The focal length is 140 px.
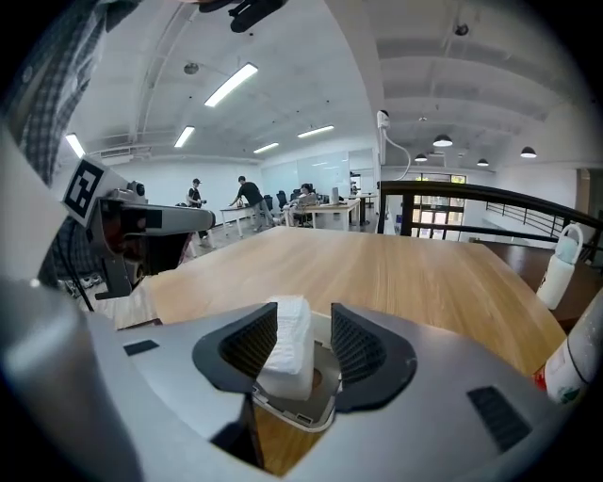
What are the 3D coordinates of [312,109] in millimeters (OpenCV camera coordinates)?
(296, -3978, 3569)

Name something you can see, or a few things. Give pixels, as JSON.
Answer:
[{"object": "tissues", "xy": [288, 344]}, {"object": "holder", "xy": [294, 414]}]

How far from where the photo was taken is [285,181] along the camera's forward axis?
572.7 centimetres

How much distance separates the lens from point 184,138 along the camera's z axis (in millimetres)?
2552

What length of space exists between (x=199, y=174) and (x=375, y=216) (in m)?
6.63

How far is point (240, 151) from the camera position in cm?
524.1

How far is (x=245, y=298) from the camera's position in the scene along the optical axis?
0.32m

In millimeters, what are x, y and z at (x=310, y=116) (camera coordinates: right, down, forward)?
(256, -4062, 3945)

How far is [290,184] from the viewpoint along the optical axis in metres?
5.68

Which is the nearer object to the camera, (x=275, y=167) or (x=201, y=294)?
(x=201, y=294)

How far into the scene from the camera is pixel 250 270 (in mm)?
443

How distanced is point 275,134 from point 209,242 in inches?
188.12

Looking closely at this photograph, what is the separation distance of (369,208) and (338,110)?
389.1cm

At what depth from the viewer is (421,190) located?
0.60 m

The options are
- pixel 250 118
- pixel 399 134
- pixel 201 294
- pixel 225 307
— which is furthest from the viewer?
pixel 399 134

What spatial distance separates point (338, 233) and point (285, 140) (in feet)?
19.98

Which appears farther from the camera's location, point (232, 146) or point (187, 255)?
point (232, 146)

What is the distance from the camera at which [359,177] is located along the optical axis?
495.2 centimetres
